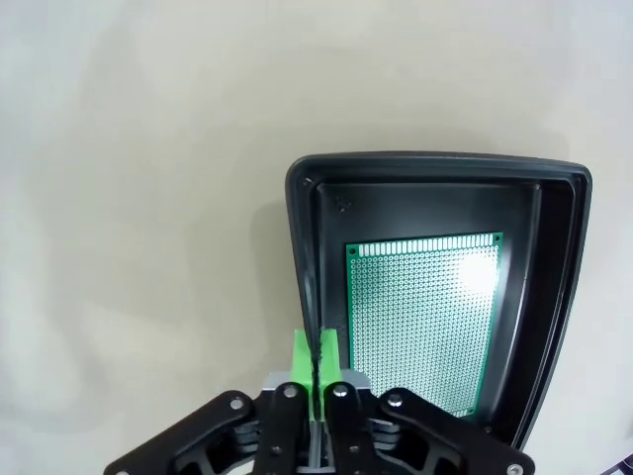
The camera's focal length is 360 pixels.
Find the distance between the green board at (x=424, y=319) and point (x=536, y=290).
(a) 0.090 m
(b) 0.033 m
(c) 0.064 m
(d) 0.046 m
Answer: (c)
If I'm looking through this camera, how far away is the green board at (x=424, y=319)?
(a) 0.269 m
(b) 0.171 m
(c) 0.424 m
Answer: (b)
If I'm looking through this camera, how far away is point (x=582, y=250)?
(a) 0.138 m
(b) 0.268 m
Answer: (a)
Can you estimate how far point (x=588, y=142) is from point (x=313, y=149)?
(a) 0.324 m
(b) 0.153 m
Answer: (b)
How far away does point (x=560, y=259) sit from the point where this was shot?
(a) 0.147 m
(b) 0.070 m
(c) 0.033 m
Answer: (a)
